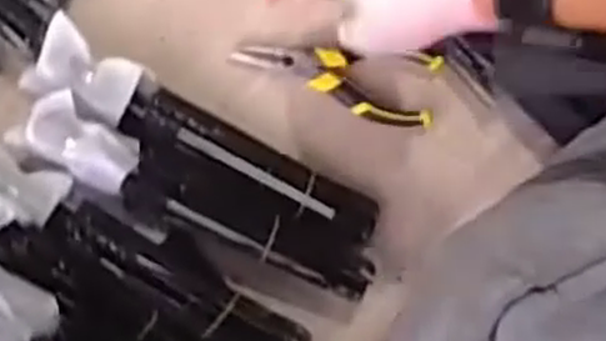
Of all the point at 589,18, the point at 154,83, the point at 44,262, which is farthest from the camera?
the point at 154,83

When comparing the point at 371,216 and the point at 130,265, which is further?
the point at 371,216

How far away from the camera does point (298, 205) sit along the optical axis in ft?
2.285

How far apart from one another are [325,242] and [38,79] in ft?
0.807

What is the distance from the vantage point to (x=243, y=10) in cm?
71.0

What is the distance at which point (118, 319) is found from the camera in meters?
0.634

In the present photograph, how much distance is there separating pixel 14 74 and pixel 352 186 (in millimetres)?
274

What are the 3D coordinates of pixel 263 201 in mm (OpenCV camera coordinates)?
(-30, 23, 686)

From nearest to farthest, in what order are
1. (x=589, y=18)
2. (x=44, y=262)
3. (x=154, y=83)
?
1. (x=589, y=18)
2. (x=44, y=262)
3. (x=154, y=83)

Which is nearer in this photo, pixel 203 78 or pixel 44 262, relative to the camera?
pixel 44 262

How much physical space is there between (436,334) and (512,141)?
287 mm

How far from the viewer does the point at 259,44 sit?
2.305 ft

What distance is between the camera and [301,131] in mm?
716

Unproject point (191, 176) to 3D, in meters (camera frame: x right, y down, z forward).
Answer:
(-0.082, 0.005, 0.672)

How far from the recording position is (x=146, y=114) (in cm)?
66.4

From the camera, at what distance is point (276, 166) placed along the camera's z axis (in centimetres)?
69.1

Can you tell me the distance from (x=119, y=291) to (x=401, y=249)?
0.230 metres

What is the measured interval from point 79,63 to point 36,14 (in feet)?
0.176

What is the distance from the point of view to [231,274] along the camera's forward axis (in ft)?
2.333

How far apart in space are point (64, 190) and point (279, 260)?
16.9 centimetres

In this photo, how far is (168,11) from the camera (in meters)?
0.700

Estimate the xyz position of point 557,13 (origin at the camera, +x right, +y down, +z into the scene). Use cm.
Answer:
(12.4, -7.7, 47.0)

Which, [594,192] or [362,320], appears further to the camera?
[362,320]
